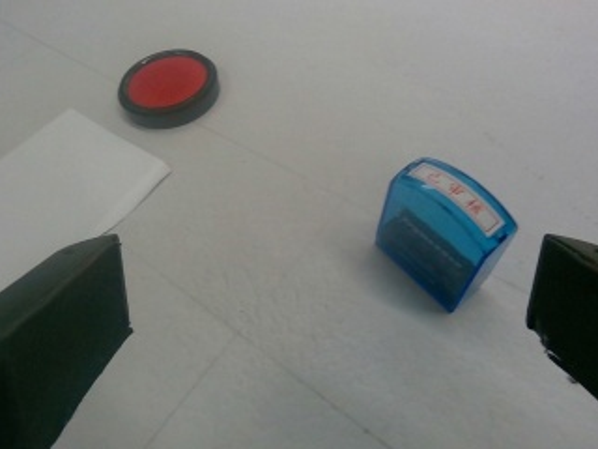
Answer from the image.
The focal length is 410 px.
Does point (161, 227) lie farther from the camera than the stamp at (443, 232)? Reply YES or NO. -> YES.
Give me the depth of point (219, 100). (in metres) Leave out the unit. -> 0.280
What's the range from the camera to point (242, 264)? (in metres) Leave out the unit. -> 0.209
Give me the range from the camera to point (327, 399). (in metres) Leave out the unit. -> 0.171
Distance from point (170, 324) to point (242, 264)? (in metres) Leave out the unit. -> 0.045
